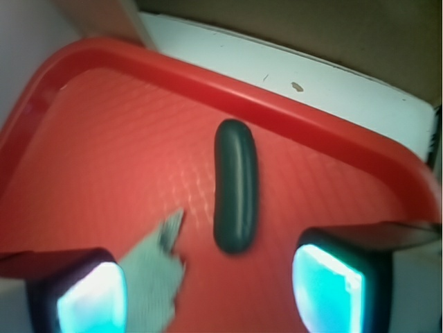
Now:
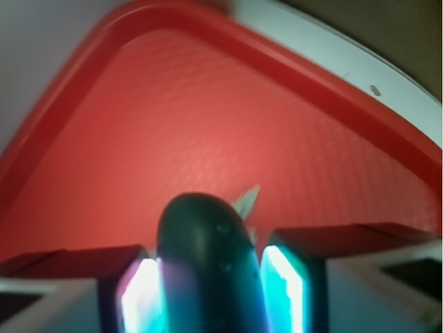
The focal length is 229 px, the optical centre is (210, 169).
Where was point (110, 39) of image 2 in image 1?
[45, 87]
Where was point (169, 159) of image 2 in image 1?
[102, 189]
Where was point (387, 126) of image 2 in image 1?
[307, 122]
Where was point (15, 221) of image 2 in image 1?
out of view
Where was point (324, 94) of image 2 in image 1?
[238, 102]
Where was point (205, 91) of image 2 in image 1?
[130, 120]
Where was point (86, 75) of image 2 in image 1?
[27, 123]
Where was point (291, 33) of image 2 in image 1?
[205, 49]
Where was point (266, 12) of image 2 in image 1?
[181, 34]
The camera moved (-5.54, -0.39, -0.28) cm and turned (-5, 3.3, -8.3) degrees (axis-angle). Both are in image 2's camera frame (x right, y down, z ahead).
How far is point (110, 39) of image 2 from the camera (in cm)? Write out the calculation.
Same point in image 1: (45, 87)
Lens distortion: too large to triangulate
Estimated depth ≈ 15.9 cm
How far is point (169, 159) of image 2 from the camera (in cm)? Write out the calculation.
Same point in image 1: (102, 189)
Lens distortion: small
Corrected for the turn = (102, 189) rotated by (5, -3.3, 8.3) degrees = (85, 152)
Parallax in x = 85 − 169 = -84 px
Pixels from centre = 85 − 210 = -125 px
Depth = (focal length × move right − pixels from centre × move ahead) ÷ parallax = (229 × (-5.54) − (-125) × (-0.28)) ÷ (-84) = (-1268.66 − 35) ÷ (-84) = -1303.66 ÷ (-84) = 15.5 cm
